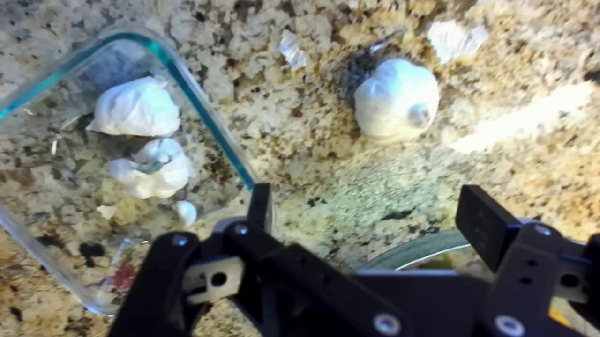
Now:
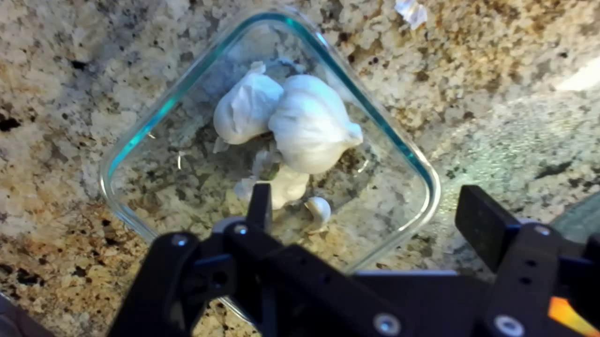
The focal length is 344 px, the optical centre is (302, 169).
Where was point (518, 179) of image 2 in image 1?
[368, 217]
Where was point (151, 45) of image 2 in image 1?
[44, 27]
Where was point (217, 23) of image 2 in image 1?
[113, 22]
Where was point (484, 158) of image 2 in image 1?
[342, 194]
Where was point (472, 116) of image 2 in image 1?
[335, 156]
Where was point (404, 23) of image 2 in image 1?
[286, 63]
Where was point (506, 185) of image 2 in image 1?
[357, 220]
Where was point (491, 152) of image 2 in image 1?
[347, 190]
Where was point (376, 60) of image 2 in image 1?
[258, 89]
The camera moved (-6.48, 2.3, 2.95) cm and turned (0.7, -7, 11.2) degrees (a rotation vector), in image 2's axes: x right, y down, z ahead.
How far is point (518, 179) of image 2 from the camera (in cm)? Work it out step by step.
In image 1: (368, 217)
Lens distortion: small
Without the rotation = (368, 217) rotated by (-0.7, 7, -11.2) degrees = (422, 205)
Shift in x = 422 − 518 = -96 px
Pixels from centre = 422 − 302 = 120 px
Depth = (focal length × move right − pixels from centre × move ahead) / shift = (344 × (-6.48) − 120 × 2.95) / (-96) = (-2229.12 − 354) / (-96) = -2583.12 / (-96) = 26.9 cm
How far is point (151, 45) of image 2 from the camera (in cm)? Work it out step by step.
In image 1: (44, 27)
Lens distortion: small
Without the rotation = (44, 27) rotated by (-0.7, 7, -11.2) degrees = (85, 87)
Shift in x = 85 − 151 = -66 px
Pixels from centre = 85 − 302 = -217 px
Depth = (focal length × move right − pixels from centre × move ahead) / shift = (344 × (-6.48) − (-217) × 2.95) / (-66) = (-2229.12 − (-640.15)) / (-66) = -1588.97 / (-66) = 24.1 cm
